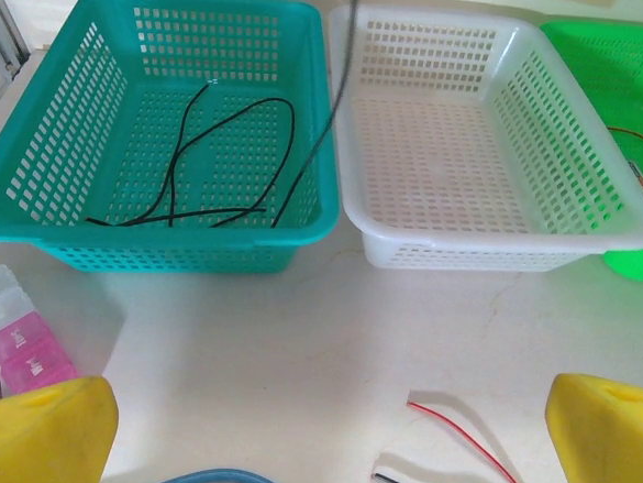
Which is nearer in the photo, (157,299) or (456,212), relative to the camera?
(157,299)

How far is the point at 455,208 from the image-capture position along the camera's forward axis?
470 mm

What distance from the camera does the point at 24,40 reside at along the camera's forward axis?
1.942ft

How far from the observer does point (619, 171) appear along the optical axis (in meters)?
0.383

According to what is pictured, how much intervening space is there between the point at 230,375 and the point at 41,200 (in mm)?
214

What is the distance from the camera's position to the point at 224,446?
31.8 cm

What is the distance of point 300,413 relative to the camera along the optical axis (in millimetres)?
337

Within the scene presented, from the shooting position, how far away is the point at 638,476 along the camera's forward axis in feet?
0.226

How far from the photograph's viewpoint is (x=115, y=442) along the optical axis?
312mm

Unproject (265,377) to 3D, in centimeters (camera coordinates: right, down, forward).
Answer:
(-4.5, 11.0, 35.0)

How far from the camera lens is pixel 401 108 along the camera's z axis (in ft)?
1.844

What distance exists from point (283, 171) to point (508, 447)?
1.104 ft

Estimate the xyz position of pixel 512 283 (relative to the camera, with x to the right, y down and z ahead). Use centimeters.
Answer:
(18.9, 4.1, 42.6)

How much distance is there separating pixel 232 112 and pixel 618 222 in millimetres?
424

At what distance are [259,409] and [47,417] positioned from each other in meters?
0.279

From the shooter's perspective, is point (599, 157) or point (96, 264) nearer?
point (96, 264)

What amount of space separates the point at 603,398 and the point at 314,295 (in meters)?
0.327

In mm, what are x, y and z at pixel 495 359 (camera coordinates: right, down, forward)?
(152, 103, 378)

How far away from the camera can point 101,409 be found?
9.1 cm

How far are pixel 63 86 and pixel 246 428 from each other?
0.350 meters

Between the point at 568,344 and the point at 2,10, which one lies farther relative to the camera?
the point at 2,10

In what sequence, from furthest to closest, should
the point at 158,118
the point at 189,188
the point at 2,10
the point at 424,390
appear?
1. the point at 2,10
2. the point at 158,118
3. the point at 189,188
4. the point at 424,390

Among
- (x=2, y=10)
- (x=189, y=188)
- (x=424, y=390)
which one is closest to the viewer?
(x=424, y=390)
